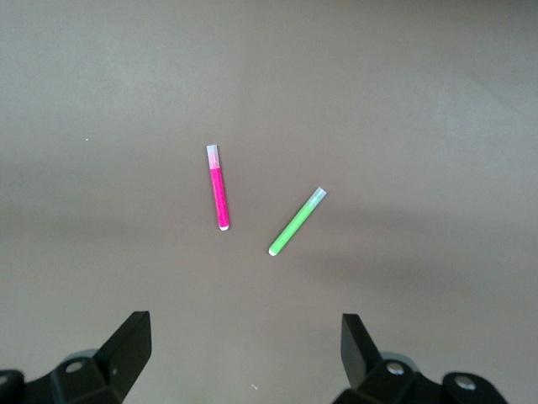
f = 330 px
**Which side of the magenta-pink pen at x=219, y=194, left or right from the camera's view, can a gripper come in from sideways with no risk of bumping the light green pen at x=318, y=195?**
left

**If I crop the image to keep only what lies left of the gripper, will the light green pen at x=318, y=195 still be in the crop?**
no

